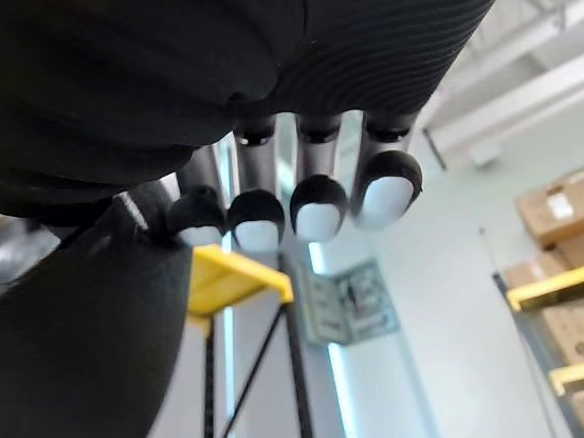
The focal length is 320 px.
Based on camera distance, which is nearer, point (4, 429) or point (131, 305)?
point (4, 429)

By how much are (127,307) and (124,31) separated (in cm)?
7.3

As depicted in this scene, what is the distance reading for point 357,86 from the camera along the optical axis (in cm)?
8.0

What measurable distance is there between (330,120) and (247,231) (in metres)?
0.045

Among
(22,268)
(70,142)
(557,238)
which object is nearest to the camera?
(70,142)

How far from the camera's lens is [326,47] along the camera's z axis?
69mm

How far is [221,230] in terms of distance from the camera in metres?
0.113

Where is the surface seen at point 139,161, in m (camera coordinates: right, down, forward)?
(-0.032, -0.012, 0.066)

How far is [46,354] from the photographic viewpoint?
0.225 feet

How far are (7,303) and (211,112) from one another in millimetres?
63

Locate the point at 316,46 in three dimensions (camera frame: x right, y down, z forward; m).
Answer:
(0.005, -0.035, 0.069)

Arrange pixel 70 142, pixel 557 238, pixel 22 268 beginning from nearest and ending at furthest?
pixel 70 142
pixel 22 268
pixel 557 238

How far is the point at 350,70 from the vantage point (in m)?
0.076

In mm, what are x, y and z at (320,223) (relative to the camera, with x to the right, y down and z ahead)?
(10, 2, 113)

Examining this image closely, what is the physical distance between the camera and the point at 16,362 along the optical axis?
63 mm

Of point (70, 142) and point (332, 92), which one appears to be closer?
point (70, 142)

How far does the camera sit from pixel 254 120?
98 millimetres

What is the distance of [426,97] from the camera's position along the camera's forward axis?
90mm

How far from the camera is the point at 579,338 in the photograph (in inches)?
46.59

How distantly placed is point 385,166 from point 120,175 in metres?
0.072

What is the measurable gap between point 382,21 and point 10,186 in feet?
0.266

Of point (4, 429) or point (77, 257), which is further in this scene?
point (77, 257)

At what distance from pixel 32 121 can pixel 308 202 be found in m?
0.077
